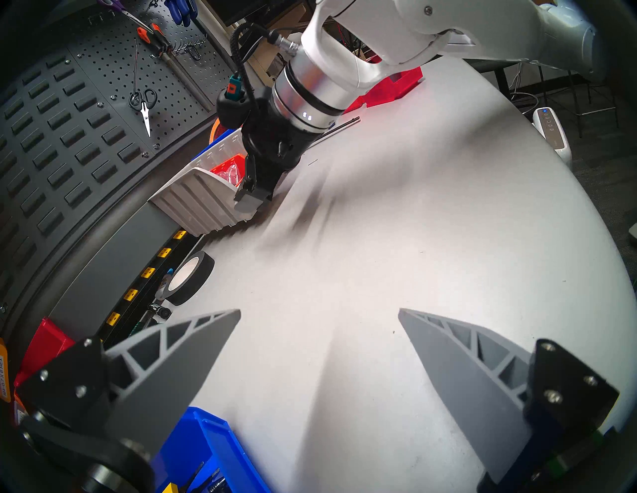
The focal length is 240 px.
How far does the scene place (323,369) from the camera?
0.169 meters

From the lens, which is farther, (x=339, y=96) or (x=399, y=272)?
(x=339, y=96)

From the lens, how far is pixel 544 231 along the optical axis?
142mm

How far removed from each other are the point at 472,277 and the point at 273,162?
0.242 metres

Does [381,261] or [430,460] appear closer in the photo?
[430,460]

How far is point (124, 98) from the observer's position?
0.454m

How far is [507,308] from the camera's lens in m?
0.127

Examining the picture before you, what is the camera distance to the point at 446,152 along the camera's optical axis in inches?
10.63

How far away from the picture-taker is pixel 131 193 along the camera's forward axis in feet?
1.521

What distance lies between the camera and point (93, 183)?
394 mm

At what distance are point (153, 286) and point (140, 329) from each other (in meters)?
0.112

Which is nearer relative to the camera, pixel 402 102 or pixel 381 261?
pixel 381 261

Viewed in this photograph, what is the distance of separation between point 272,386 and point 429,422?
11.9cm

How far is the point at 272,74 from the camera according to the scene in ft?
3.492

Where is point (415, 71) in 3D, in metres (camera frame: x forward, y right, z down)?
(0.521, 0.234, -0.423)

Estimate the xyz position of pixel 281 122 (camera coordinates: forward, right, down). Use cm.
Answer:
(25.3, -4.0, -13.6)

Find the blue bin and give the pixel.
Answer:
(206, 447)

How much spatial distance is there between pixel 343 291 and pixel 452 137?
0.795 ft
